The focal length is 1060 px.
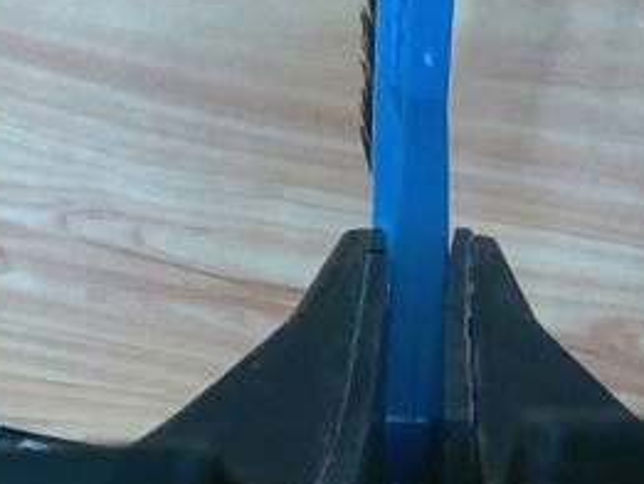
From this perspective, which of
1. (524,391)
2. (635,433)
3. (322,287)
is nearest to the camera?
(635,433)

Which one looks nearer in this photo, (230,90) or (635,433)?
(635,433)

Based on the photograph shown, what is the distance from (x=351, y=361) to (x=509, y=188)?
0.804 ft

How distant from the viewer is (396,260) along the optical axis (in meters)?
0.126

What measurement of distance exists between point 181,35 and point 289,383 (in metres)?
0.257

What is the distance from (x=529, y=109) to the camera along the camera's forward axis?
1.071 ft

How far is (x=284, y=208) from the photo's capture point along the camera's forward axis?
343 millimetres

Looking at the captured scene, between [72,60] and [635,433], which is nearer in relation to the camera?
[635,433]

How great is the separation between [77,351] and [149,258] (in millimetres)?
41

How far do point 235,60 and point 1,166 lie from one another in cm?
8.4

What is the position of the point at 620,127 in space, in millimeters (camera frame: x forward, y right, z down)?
(324, 94, -36)

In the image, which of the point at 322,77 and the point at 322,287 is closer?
the point at 322,287

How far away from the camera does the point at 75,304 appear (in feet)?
1.176

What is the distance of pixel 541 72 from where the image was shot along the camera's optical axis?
0.323 meters

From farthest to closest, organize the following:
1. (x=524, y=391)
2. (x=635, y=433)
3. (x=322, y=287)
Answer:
(x=322, y=287), (x=524, y=391), (x=635, y=433)

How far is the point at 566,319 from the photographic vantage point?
34.1cm

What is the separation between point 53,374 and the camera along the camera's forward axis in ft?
1.198

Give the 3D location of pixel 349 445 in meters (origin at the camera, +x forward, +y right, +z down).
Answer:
(0.078, 0.002, 0.014)

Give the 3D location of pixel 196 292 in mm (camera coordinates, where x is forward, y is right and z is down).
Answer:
(353, -40, 16)

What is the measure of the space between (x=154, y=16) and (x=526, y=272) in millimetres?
144

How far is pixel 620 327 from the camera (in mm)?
340

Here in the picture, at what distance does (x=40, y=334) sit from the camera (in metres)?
0.362
